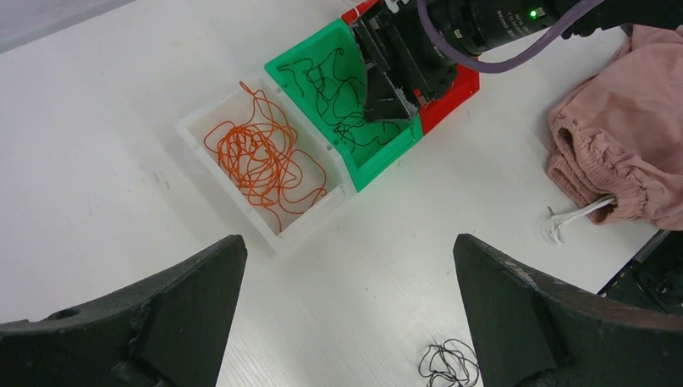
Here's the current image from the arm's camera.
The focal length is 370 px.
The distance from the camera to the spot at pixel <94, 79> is 47.5 cm.
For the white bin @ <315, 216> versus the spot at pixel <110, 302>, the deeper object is the white bin @ <315, 216>.
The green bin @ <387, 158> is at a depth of 46.1 cm.
